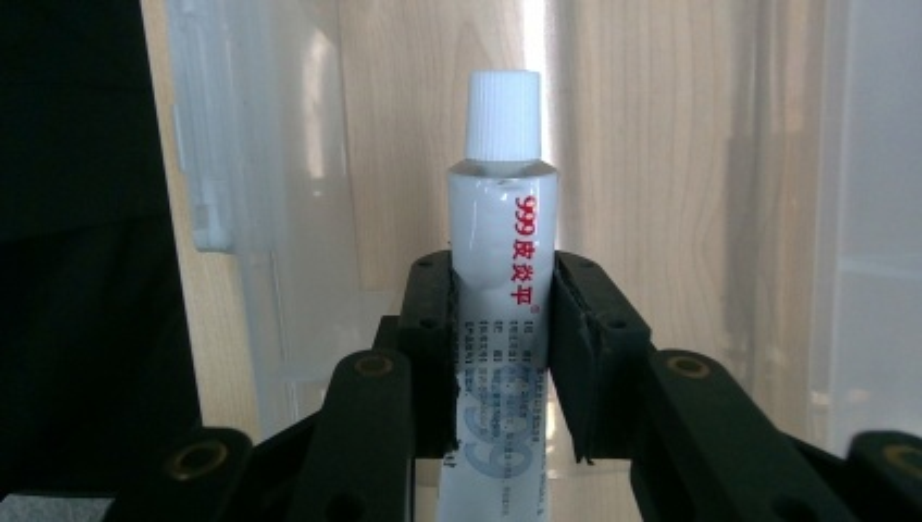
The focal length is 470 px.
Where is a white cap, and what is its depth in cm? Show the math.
Location: (503, 94)
Edge pixels: (503, 70), (503, 159)
Apparent size = 159 - 70 = 89 px
Physical size ≈ 1.7 cm
Depth = focal length · physical size / apparent size = 470 · 1.7 / 89 = 9.0 cm
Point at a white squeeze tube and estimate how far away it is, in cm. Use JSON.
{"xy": [501, 181], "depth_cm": 8.9}
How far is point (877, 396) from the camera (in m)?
0.222
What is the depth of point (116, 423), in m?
0.238
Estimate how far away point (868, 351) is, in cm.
21.9
